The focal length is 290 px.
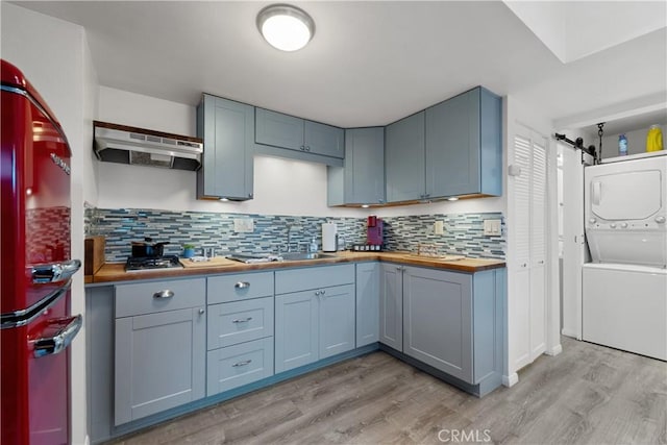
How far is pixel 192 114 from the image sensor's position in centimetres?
246

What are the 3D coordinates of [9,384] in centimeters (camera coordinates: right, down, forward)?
(-74, 37, 66)

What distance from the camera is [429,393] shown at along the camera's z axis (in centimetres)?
207

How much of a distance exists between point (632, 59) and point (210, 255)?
3.22 meters

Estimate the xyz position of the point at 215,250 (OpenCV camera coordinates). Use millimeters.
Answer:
(-1011, 240, 2471)

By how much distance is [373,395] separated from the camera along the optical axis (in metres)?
2.03

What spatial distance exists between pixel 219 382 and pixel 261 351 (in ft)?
1.02

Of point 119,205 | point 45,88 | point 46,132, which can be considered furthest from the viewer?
point 119,205

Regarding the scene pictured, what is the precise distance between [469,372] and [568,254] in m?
2.08

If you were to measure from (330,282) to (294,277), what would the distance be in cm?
36

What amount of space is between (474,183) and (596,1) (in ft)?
3.95

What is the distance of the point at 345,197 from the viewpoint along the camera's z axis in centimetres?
301

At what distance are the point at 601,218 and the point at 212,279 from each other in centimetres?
378

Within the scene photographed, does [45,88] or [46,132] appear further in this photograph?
[45,88]

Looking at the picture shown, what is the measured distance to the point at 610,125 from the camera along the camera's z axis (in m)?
3.04

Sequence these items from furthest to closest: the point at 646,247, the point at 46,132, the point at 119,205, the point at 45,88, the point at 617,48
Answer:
the point at 646,247
the point at 119,205
the point at 617,48
the point at 45,88
the point at 46,132

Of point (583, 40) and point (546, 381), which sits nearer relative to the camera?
point (583, 40)

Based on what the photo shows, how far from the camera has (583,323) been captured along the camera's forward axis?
10.0ft

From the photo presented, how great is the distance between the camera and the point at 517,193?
7.72ft

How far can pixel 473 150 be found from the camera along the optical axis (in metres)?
2.19

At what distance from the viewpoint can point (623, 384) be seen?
221 cm

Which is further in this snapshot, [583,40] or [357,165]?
[357,165]

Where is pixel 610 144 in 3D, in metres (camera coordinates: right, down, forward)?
(3.20, -0.90, 3.34)
